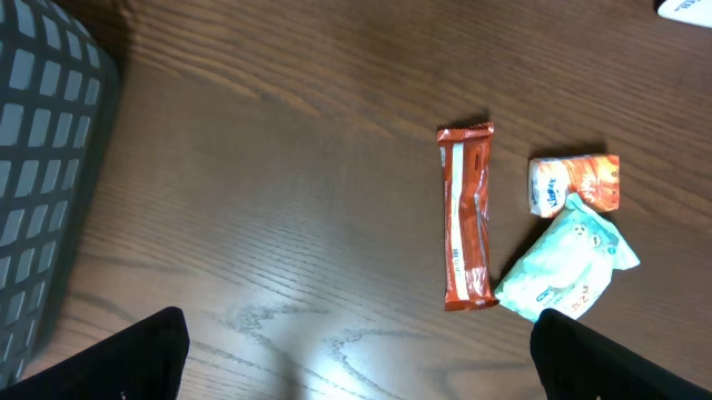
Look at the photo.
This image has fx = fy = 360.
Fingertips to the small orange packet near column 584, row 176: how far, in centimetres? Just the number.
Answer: 31
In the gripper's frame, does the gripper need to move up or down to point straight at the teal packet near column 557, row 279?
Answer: down
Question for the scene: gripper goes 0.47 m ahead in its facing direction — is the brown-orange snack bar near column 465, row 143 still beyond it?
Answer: no
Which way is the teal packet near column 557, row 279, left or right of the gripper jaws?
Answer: right
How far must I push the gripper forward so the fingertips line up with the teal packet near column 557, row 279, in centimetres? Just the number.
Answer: 19
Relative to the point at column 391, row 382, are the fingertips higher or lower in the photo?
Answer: higher
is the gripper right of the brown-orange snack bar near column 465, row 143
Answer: no
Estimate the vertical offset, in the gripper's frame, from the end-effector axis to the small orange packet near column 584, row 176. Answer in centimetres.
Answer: down: 5
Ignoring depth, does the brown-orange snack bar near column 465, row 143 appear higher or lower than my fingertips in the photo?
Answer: higher
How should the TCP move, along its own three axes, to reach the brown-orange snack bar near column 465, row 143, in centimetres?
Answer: right: 10; down: 3; forward: 25
